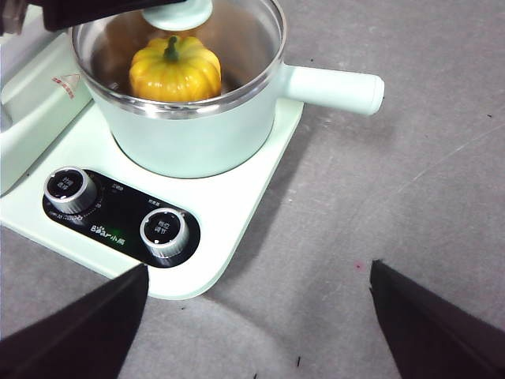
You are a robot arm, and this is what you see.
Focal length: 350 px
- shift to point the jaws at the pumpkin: left: 7.1 cm / up: 5.6 cm
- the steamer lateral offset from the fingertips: left: 4.4 cm
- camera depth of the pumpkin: 30.2 cm
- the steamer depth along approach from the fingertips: 14.9 cm
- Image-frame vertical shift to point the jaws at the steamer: up
